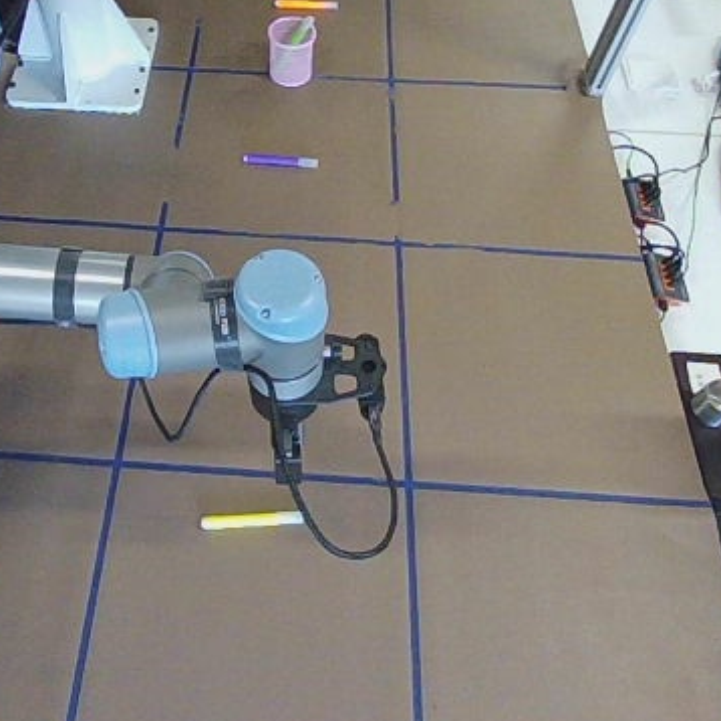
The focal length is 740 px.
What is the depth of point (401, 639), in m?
0.90
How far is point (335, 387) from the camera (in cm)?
72.1
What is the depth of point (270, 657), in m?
0.89
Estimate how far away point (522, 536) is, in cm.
96.8
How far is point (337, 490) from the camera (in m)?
1.00
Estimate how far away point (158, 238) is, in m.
1.24
